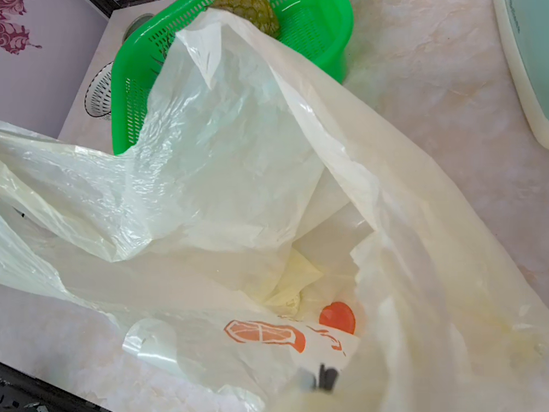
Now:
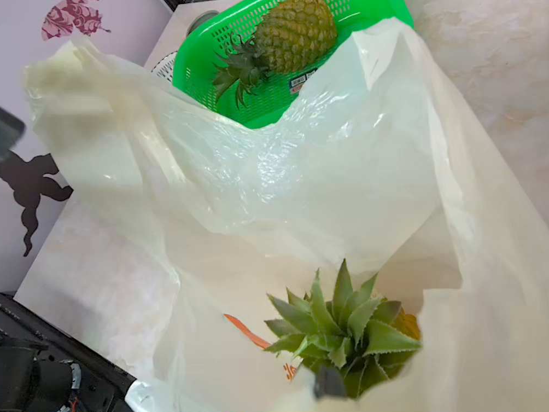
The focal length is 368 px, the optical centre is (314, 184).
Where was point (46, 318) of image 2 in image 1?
[6, 362]
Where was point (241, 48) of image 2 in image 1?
hidden
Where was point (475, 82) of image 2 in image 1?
[420, 60]
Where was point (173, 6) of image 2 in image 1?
[108, 13]
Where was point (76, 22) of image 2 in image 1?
[0, 41]
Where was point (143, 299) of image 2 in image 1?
[107, 326]
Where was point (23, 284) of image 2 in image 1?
out of view
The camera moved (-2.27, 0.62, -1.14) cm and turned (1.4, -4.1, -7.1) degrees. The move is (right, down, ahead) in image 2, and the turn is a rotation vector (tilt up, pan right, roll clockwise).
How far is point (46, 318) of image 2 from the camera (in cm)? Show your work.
Match in image 1: (6, 362)
Lens distortion: small, but non-square pixels can throw off triangulation
Depth ≈ 63.7 cm
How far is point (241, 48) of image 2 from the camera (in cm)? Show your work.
Match in image 1: hidden, so can't triangulate
Depth ≈ 60.3 cm
